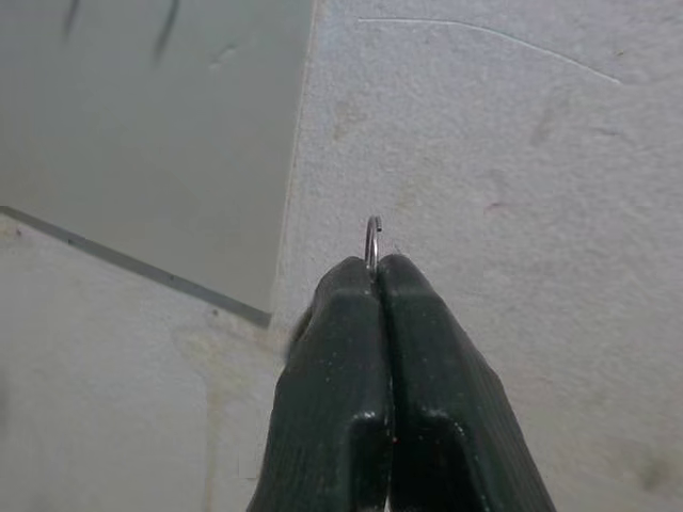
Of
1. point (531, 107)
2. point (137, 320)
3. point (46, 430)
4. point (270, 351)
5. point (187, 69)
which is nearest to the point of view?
point (531, 107)

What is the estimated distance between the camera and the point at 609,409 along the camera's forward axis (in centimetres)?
16.7

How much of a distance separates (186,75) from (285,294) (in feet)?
0.363

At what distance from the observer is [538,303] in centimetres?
16.6

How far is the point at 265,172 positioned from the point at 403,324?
0.463 feet

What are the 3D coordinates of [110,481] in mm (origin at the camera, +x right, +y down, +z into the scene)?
(-174, 174, 326)

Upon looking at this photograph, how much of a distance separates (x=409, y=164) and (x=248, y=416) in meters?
0.168

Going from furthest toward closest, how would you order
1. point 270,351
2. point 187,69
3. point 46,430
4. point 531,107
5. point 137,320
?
point 46,430 > point 137,320 > point 270,351 > point 187,69 > point 531,107

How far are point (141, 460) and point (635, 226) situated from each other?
1.061ft

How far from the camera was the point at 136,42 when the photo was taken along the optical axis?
0.202 meters

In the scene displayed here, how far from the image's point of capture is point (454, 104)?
15.9cm

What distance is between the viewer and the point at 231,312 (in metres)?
0.228

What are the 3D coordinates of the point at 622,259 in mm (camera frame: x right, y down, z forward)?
(98, 3, 151)

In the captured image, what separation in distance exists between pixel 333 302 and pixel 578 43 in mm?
127

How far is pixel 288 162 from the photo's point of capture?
0.189 m

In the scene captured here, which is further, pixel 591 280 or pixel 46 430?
pixel 46 430

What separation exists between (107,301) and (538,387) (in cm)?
24.5

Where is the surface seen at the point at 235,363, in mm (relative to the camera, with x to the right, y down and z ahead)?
(-58, 62, 238)

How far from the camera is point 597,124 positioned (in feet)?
0.470

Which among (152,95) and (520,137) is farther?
(152,95)

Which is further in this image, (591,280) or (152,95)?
(152,95)

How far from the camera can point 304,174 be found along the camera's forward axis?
188 millimetres

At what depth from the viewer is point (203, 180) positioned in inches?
8.24
